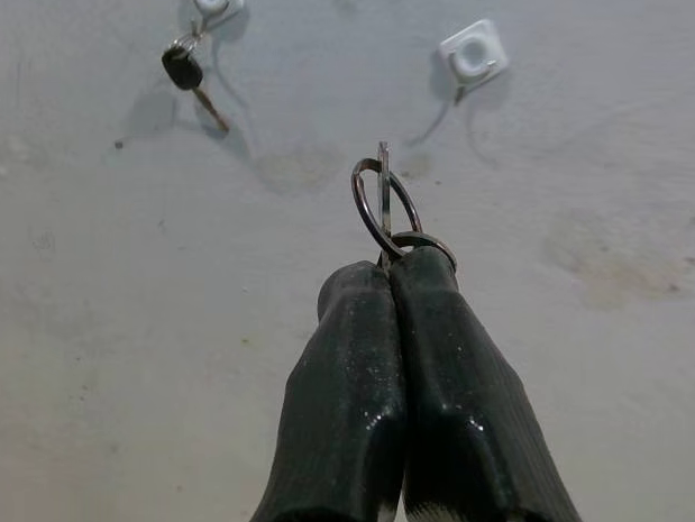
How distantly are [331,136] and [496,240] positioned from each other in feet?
0.547

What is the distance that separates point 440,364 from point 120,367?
51.3cm

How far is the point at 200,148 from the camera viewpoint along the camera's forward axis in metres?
0.402

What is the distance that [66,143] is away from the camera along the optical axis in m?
0.423

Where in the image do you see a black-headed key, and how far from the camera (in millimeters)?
(184, 67), 371 millimeters

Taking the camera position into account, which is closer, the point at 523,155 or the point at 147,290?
the point at 523,155

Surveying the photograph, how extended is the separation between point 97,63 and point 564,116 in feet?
1.317

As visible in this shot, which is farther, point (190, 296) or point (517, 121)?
point (190, 296)

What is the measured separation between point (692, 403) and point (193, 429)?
1.618ft

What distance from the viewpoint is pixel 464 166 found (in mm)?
370

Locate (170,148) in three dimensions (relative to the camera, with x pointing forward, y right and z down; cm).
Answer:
(40.7, -16.3, -10.3)

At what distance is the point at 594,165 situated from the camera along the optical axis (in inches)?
14.00

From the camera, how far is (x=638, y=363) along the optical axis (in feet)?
1.294

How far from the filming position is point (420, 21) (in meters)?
0.343

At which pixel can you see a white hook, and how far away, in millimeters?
(474, 52), 343 millimeters

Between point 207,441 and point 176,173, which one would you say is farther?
point 207,441

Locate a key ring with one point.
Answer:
(385, 209)

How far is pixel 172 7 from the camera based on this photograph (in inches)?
14.53

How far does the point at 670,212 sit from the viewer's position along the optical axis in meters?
0.357

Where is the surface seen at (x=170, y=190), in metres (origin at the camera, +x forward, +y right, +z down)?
(0.419, -0.167, -0.066)
